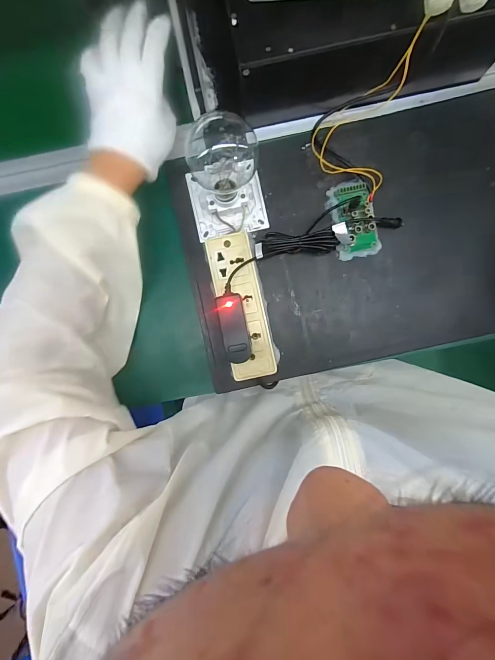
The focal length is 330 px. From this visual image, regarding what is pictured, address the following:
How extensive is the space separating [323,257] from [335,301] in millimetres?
57

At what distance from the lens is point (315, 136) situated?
1.306ft

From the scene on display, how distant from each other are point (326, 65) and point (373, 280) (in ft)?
1.06

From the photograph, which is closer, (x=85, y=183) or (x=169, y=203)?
(x=85, y=183)

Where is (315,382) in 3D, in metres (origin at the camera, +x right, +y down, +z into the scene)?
(0.106, 0.081, 0.508)

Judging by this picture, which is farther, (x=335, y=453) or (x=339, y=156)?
(x=339, y=156)

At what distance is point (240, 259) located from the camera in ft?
1.27

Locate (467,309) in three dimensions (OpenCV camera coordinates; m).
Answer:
(0.274, -0.026, 0.410)

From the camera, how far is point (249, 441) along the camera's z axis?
0.35 m

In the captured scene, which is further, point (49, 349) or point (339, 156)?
point (339, 156)

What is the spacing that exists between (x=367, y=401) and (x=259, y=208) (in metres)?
0.29

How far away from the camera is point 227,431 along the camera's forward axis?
0.37 metres

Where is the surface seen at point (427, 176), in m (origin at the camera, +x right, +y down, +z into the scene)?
(0.230, -0.196, 0.420)

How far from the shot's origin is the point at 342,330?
0.41m

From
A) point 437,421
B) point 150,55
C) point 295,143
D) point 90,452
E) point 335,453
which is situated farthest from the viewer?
point 295,143

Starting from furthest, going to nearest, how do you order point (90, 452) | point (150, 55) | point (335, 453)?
point (150, 55) > point (335, 453) > point (90, 452)

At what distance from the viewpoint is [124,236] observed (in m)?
0.33

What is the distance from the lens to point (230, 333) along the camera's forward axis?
1.097ft

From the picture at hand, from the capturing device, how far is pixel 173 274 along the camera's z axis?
419 millimetres

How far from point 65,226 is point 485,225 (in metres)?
0.48

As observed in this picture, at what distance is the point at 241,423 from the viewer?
0.39 metres

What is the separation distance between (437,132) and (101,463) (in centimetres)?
52.3

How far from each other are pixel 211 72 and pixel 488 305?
17.70 inches
